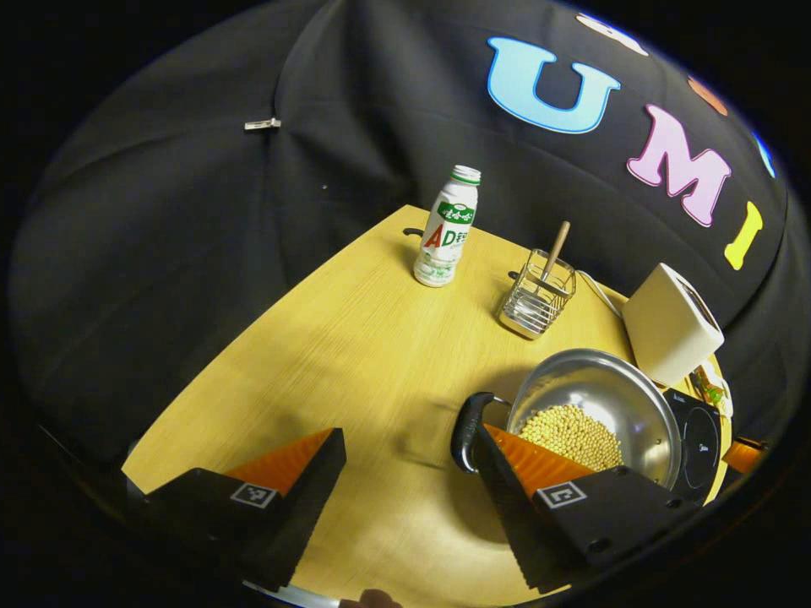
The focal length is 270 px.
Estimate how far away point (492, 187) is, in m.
0.59
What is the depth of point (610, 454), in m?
0.23
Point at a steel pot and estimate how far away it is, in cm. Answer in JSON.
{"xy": [603, 385], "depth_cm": 28.1}
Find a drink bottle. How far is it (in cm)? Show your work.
Pixel: (448, 227)
Endpoints: (428, 220), (468, 233)
Size in pixels = √((468 − 428)² + (233 − 220)²) = 42 px
Real size ≈ 5.4 cm
Depth = focal length × real size / size in pixels = 270 × 5.4 / 42 = 34.7 cm
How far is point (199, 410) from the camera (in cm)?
17.4
